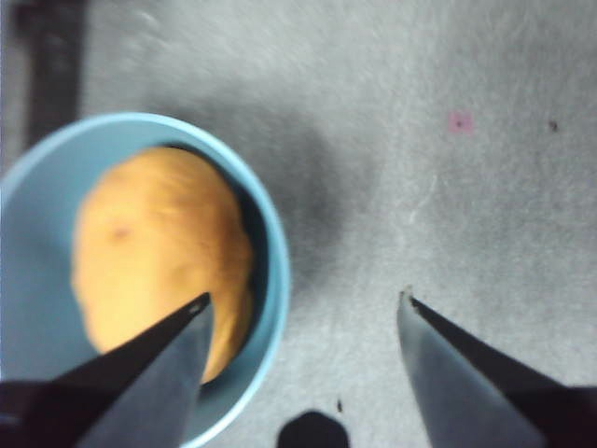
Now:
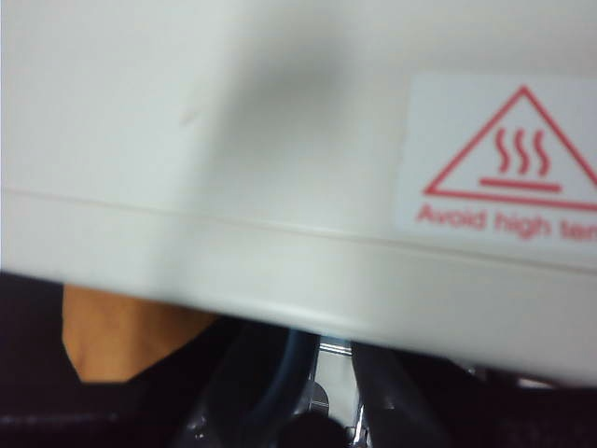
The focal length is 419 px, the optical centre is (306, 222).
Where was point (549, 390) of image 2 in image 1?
on the gripper
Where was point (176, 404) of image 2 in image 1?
on the gripper
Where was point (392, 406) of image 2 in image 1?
on the gripper
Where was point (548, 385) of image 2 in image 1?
on the gripper
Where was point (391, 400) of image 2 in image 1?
on the gripper
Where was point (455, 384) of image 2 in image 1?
on the gripper
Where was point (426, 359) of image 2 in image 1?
on the gripper
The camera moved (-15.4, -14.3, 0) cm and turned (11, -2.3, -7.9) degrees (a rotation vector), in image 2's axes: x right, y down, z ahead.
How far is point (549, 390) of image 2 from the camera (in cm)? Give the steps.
Same point in image 1: it moves with the camera, so can't triangulate
Depth ≈ 5.9 cm
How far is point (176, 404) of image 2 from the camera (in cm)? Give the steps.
Same point in image 1: it moves with the camera, so can't triangulate
Depth ≈ 5.7 cm
